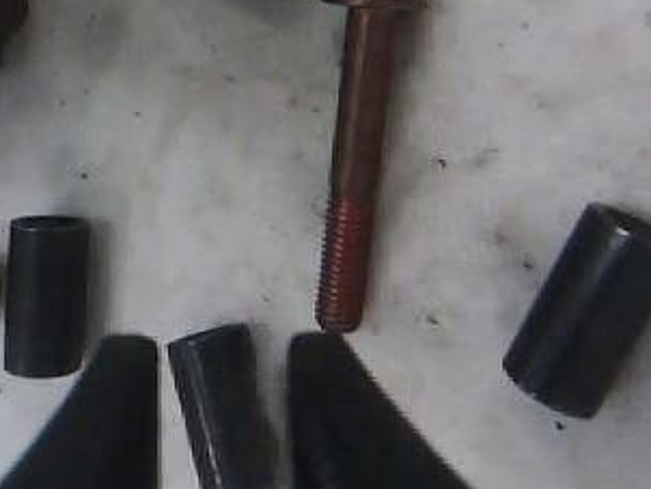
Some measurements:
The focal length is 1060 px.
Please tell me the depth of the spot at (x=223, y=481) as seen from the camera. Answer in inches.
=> ~8.5 inches
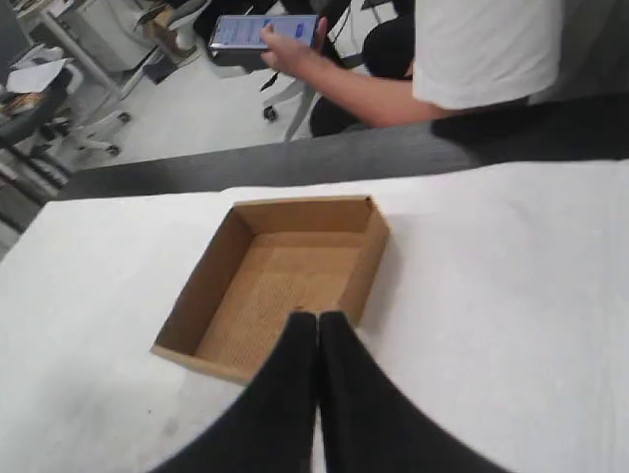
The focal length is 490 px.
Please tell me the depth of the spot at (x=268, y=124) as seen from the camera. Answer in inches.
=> ~84.2 inches
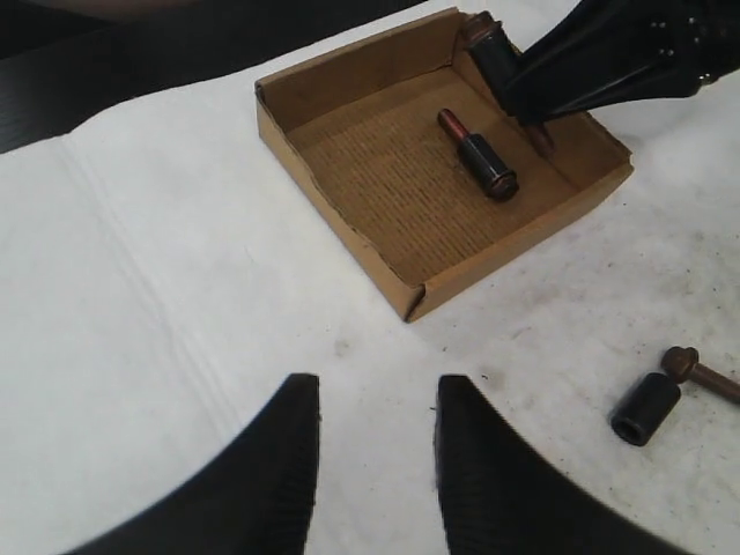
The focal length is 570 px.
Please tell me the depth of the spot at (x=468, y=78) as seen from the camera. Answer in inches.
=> ~15.4 inches
